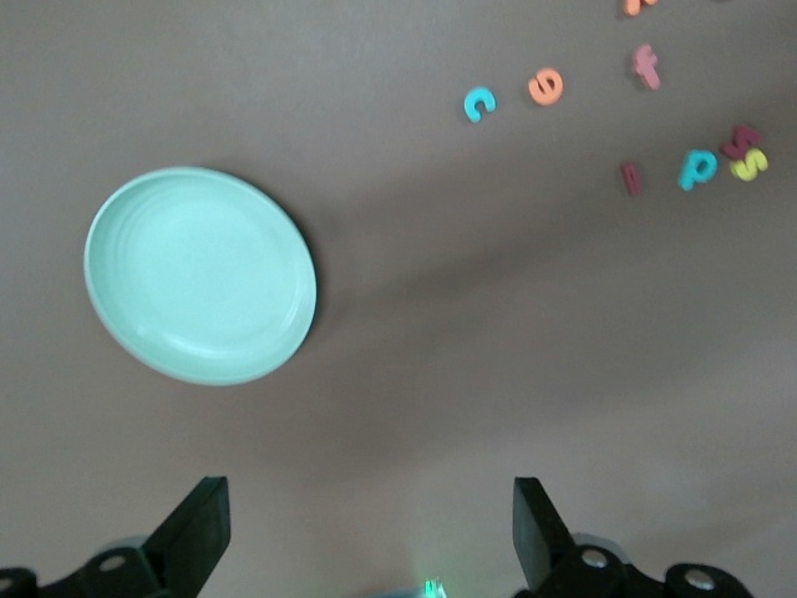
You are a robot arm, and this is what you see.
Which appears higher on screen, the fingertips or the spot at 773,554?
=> The fingertips.
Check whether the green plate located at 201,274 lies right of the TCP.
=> No.
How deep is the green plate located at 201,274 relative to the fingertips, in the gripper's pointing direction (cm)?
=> 27.2 cm.
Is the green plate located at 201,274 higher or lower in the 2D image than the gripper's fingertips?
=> Higher.
